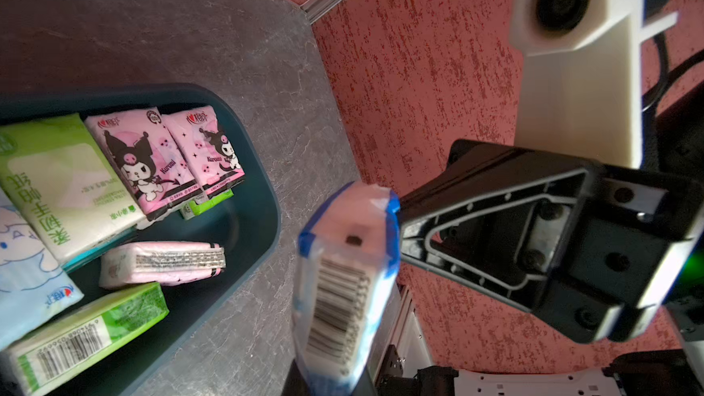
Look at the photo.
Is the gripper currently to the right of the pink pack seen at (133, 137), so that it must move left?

Yes.

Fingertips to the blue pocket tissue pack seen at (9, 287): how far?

My estimate: 15.7 centimeters.

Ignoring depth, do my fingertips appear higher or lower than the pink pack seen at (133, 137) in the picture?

The fingertips are lower in the picture.

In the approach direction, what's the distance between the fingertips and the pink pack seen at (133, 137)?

Roughly 13.5 centimeters ahead of the tips.

